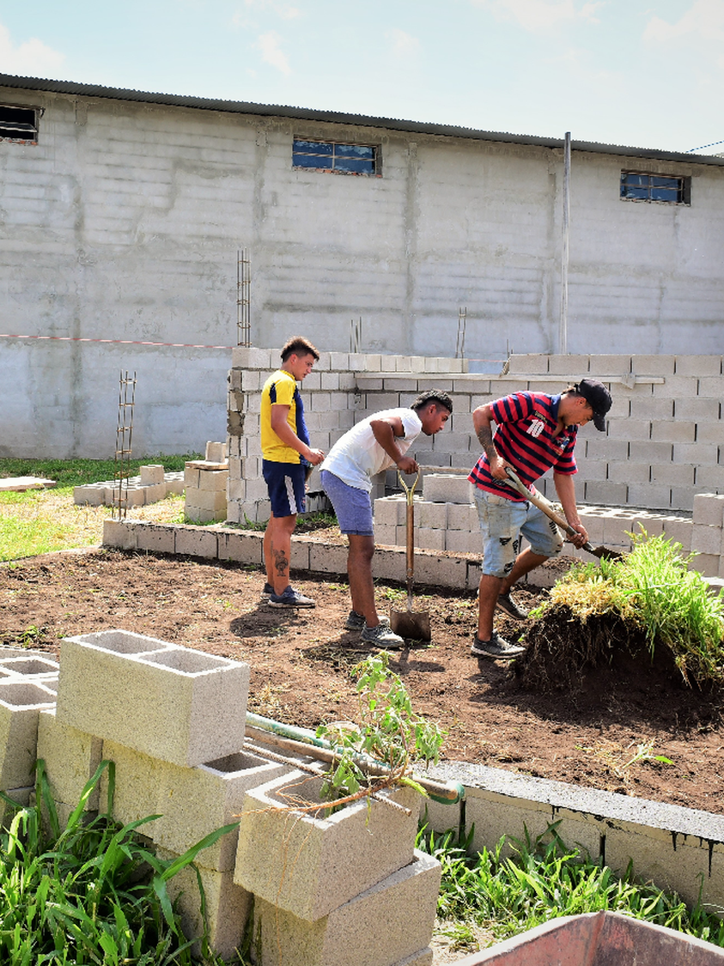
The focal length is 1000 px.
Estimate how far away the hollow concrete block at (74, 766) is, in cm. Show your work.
Edges: (68, 725), (63, 824)
Real size ≈ 30.7 cm
Apparent size = √((68 - 63)² + (824 - 725)²) = 99 px
Depth = focal length × real size / apparent size = 1000 × 30.7 / 99 = 310.1 cm
